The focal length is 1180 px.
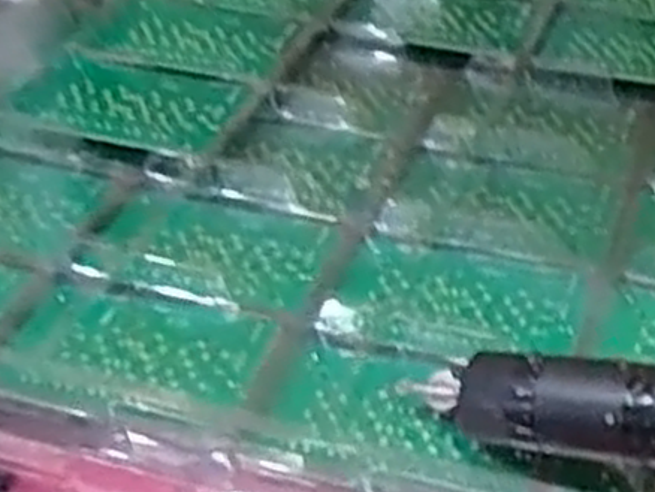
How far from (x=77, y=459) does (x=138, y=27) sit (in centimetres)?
29.7

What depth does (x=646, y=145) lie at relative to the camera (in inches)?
22.71

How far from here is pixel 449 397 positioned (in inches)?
17.84

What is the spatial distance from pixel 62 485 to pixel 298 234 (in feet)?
0.49

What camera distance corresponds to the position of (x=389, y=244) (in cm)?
53.4

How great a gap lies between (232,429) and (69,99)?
0.808 feet

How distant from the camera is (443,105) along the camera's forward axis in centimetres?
62.2

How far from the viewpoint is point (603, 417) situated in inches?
15.62

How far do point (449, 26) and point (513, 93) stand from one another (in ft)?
0.22

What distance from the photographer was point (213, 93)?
613 mm

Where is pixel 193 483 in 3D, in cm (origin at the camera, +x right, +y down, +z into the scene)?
(-4.8, 8.7, 45.2)

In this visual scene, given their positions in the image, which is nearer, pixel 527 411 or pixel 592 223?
pixel 527 411

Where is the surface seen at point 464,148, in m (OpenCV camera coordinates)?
(0.069, -0.049, 0.591)

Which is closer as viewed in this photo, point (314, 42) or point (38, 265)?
point (38, 265)

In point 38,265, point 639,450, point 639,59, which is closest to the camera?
point 639,450

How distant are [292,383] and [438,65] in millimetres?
245

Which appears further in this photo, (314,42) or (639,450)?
(314,42)

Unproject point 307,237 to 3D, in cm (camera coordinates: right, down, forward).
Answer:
(-0.9, -0.4, 54.8)

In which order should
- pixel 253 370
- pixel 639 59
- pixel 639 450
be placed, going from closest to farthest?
pixel 639 450 < pixel 253 370 < pixel 639 59

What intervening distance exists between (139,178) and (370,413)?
0.20 m

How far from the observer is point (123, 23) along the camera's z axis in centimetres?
68.8

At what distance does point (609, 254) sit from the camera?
523 mm

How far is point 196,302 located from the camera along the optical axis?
520 mm
